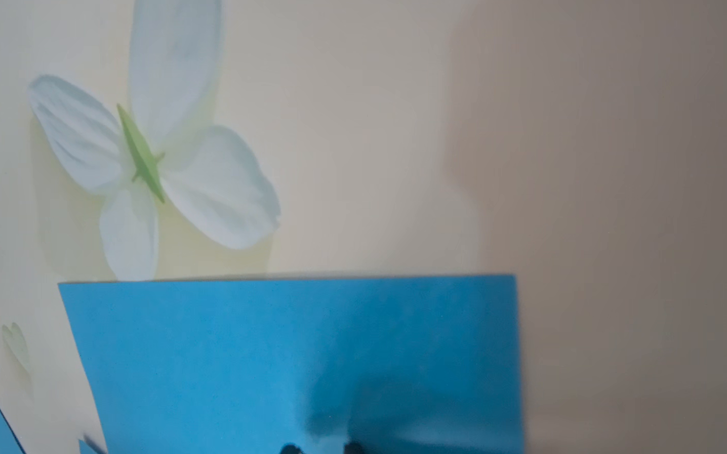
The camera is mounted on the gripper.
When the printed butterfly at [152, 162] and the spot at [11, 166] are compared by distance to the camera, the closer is the printed butterfly at [152, 162].
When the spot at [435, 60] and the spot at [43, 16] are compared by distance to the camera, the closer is the spot at [435, 60].
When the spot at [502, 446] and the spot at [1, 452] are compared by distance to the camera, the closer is the spot at [502, 446].
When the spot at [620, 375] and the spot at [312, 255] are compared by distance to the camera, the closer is the spot at [620, 375].
